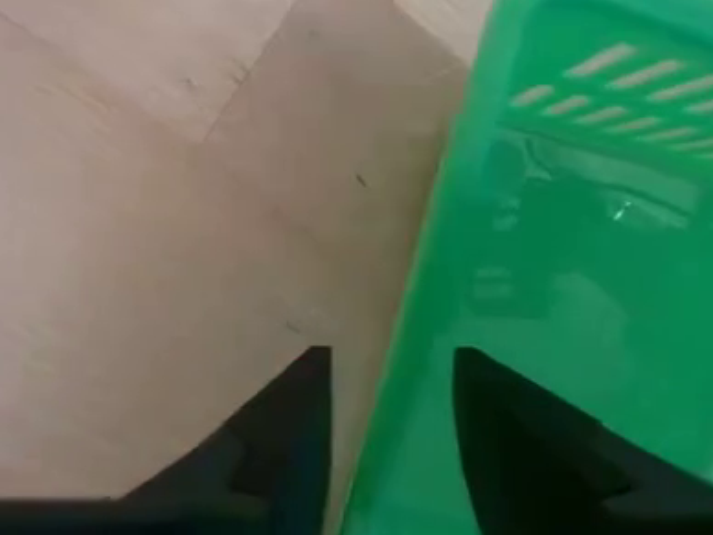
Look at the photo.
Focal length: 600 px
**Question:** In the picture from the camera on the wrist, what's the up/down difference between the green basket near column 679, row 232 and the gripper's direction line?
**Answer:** 1.3 cm up

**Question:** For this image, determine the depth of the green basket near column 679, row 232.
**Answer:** 14.4 cm

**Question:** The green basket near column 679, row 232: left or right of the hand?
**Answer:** right

